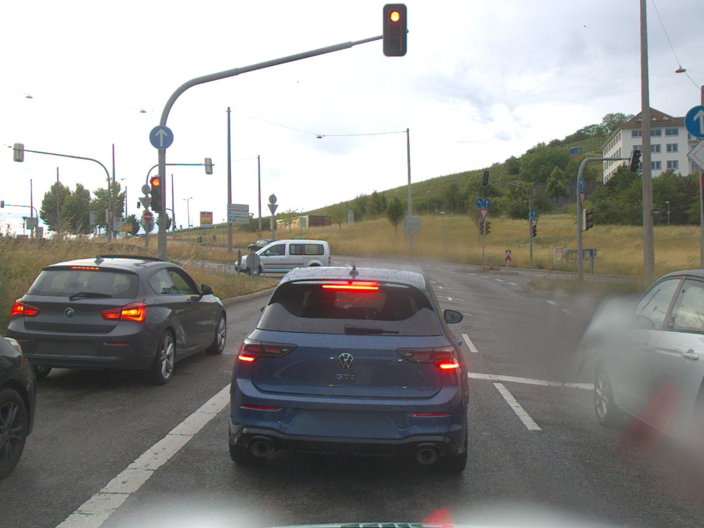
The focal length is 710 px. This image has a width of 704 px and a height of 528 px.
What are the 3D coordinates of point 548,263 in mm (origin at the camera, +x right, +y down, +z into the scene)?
(14529, -59, 52437)

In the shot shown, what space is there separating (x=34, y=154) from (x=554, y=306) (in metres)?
31.0

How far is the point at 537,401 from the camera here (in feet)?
26.2

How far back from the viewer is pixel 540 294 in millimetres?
27018

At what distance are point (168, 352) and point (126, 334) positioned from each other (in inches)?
33.9

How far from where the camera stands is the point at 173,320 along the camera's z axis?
8.30m

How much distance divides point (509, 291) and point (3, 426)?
25344mm

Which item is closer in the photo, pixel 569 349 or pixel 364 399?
pixel 364 399

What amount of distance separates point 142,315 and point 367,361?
4.15 m

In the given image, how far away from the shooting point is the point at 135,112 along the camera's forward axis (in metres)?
17.6

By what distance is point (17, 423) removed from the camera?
16.5ft

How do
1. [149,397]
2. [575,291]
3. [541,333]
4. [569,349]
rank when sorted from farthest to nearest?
1. [575,291]
2. [541,333]
3. [569,349]
4. [149,397]

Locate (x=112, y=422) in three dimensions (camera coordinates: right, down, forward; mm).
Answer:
(-2590, 1633, 7716)

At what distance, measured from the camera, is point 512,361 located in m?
11.3

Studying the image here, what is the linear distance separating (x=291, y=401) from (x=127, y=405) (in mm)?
3617

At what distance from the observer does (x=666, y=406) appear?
18.3 ft

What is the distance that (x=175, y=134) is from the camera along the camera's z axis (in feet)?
58.4

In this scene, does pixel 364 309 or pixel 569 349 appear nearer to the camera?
pixel 364 309

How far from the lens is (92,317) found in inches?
311

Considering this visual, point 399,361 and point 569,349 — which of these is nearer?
point 399,361

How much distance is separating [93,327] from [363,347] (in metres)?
4.31

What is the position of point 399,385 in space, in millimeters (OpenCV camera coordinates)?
(316, 768, 4699)

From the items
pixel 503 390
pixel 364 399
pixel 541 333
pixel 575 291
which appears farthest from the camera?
pixel 575 291
